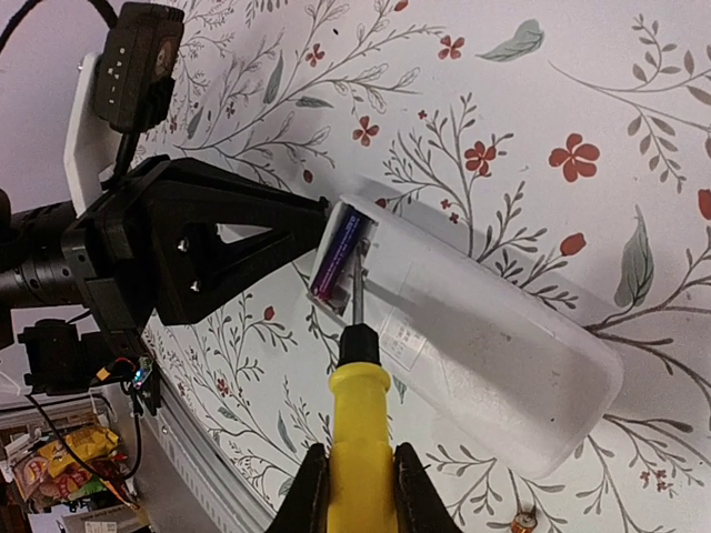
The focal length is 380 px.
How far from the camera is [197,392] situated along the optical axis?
30.3cm

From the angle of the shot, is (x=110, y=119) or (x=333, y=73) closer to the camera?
(x=110, y=119)

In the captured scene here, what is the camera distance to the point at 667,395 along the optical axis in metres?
0.091

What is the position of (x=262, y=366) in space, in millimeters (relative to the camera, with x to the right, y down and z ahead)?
(-60, 65, 230)

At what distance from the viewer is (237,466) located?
0.269m

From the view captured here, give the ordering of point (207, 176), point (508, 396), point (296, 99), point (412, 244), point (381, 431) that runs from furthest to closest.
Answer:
point (296, 99) → point (207, 176) → point (412, 244) → point (508, 396) → point (381, 431)

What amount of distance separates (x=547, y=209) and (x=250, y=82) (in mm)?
201

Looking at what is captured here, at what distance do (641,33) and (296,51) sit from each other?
0.177m

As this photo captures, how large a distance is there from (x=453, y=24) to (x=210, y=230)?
0.146m

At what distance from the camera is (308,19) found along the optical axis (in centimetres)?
18.7

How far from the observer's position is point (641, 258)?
3.84 inches

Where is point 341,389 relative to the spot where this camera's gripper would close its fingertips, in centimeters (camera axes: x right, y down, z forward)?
(-0.6, -1.7, 1.1)

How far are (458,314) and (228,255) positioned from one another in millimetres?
114

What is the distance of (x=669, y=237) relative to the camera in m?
0.091

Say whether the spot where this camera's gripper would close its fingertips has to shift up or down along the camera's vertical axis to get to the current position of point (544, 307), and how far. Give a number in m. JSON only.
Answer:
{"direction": "up", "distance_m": 0.039}

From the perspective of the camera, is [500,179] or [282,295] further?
[282,295]

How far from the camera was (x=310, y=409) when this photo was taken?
203mm

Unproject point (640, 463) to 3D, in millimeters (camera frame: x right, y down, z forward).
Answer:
(100, 70, 95)

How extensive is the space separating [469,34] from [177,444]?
0.442 m

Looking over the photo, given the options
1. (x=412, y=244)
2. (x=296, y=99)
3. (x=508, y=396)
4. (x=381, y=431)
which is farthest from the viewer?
(x=296, y=99)

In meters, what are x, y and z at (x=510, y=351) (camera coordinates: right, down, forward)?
(0.048, 0.027, 0.111)

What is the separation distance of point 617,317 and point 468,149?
8.1cm

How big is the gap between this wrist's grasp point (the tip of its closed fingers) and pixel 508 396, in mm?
52

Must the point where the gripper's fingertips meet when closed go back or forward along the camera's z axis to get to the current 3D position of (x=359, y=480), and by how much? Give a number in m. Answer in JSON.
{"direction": "back", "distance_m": 0.018}

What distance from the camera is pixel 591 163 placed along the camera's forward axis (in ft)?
0.348

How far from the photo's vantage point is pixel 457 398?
0.415 ft

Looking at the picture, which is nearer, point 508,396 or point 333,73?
point 508,396
